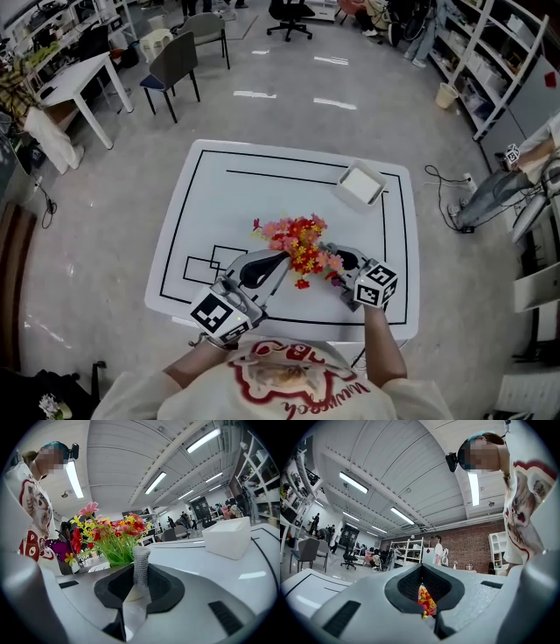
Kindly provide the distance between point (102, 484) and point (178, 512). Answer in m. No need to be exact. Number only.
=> 4.8
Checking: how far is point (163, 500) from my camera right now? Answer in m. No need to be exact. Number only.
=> 4.4
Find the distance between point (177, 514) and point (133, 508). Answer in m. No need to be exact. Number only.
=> 3.1
